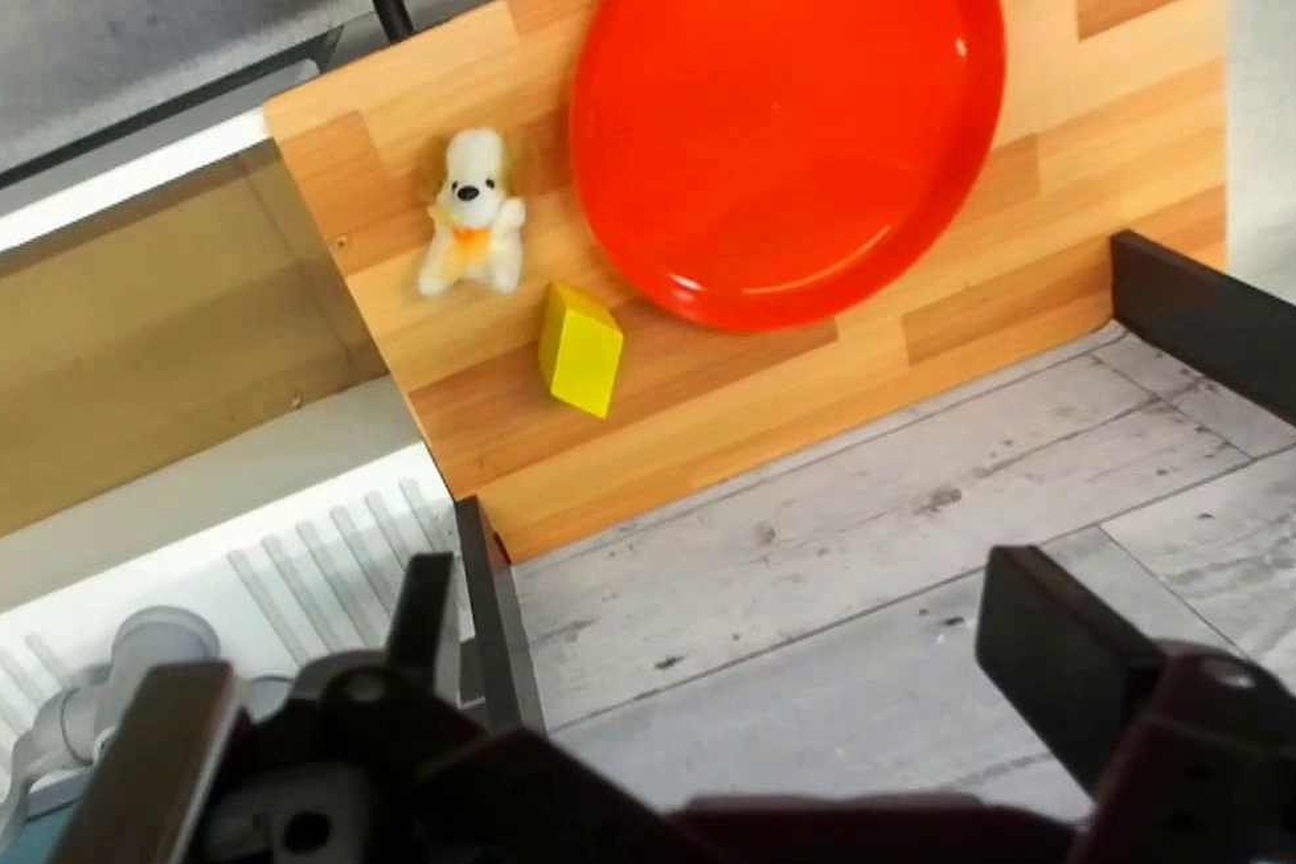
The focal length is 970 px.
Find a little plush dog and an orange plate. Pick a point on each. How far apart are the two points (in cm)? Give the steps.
Little plush dog: at (474, 253), depth ~ 39.5 cm
Orange plate: at (786, 121), depth ~ 39.9 cm
Difference across the image ~ 13.9 cm
Depth difference = 39.9 - 39.5 = 0.4 cm
Distance = sqrt(difference across the image**2 + depth difference**2) = sqrt(13.9**2 + 0.4**2) = 13.9 cm
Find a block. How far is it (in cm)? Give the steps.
Pixel: (579, 352)
Opposite edges: (567, 401), (590, 299)
Apparent size = sqrt((590 - 567)**2 + (401 - 299)**2) = 105 px
True size ~ 4.2 cm
Distance from the camera = focal length * true size / apparent size = 970 * 4.2 / 105 = 38.8 cm
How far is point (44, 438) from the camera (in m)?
0.540
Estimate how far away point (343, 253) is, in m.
0.417
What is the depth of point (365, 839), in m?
0.100
